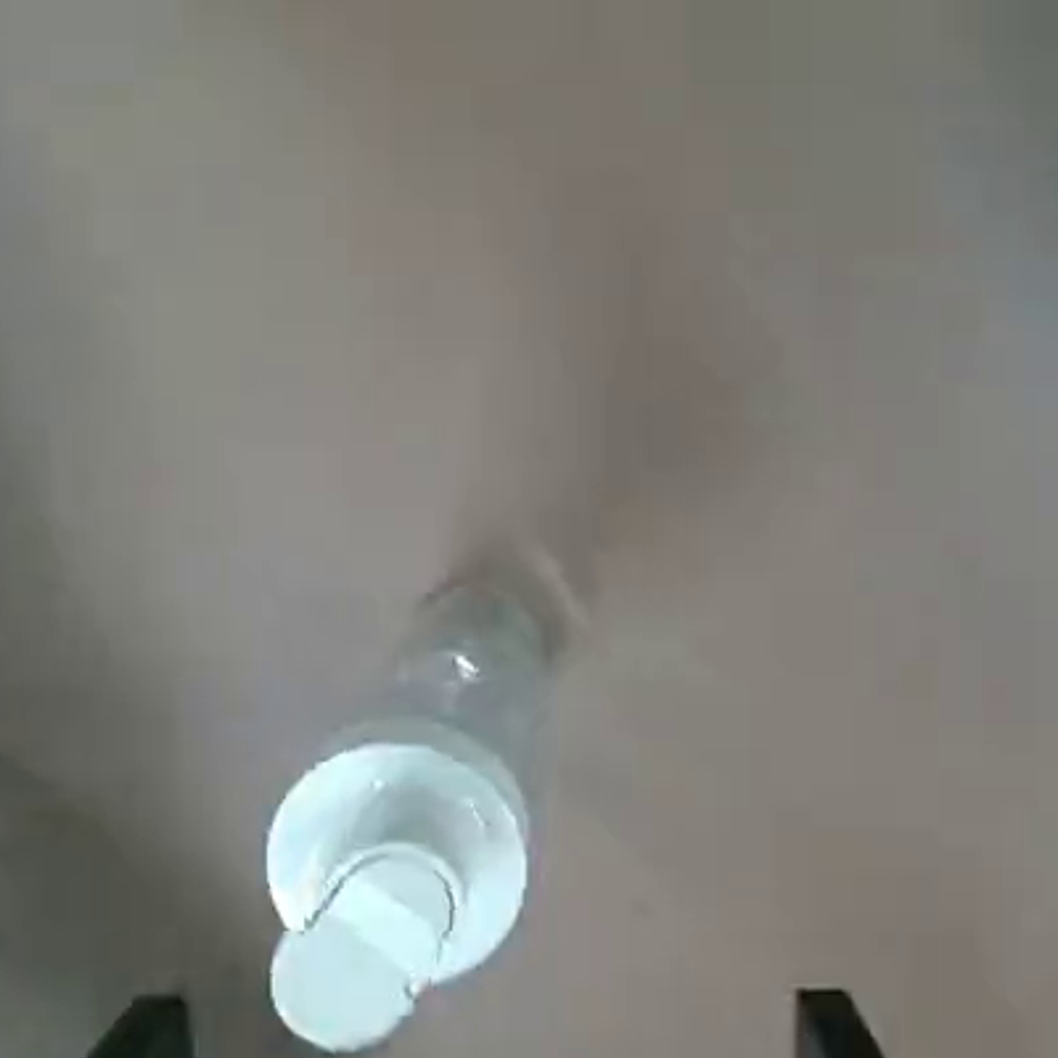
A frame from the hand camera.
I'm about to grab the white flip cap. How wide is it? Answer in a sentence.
For the white flip cap, the width is 26 mm.
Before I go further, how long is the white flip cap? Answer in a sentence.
Measured end to end, the white flip cap is approximately 42 mm.
